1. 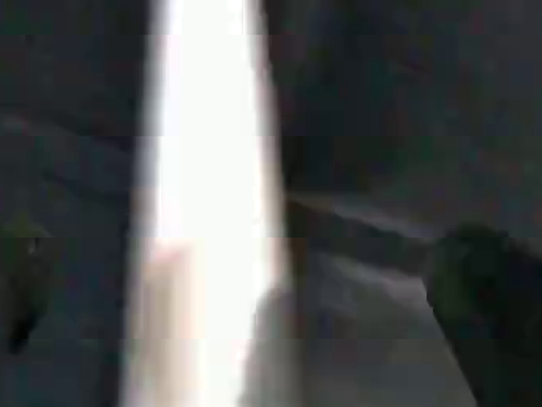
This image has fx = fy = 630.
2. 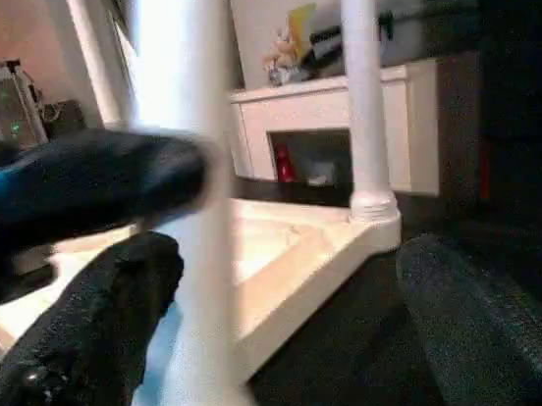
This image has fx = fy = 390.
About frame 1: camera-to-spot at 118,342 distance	6.9 in
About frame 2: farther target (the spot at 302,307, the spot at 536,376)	the spot at 302,307
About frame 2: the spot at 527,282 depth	13.6 in
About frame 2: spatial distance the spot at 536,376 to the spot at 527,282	13.8 in
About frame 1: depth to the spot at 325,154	8.9 in
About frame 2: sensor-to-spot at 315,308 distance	13.8 in
